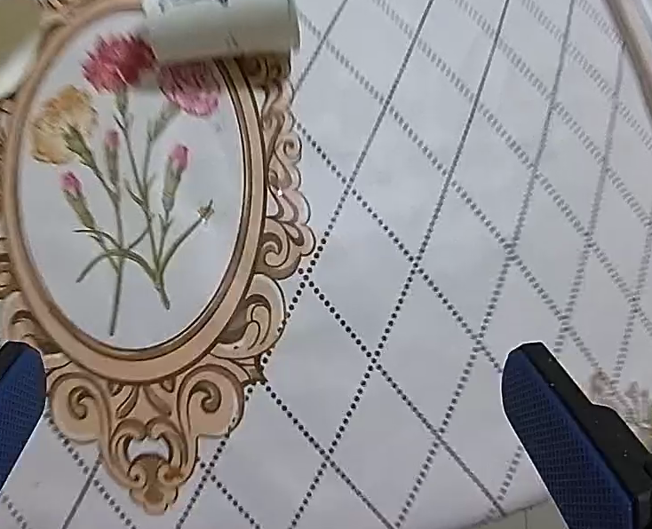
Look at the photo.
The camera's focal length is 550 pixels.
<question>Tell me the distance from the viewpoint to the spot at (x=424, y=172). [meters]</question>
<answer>About 0.339 m from the camera.</answer>
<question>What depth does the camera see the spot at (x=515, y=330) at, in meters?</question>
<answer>Depth: 0.331 m.</answer>
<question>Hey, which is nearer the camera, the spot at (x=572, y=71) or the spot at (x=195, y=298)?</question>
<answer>I'd say the spot at (x=195, y=298).</answer>
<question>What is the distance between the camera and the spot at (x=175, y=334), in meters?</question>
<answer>About 0.297 m.</answer>
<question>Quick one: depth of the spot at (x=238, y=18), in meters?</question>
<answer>About 0.281 m from the camera.</answer>
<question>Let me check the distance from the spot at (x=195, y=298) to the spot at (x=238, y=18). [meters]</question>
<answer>Straight line: 0.160 m.</answer>
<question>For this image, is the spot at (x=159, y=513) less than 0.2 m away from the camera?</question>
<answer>no</answer>
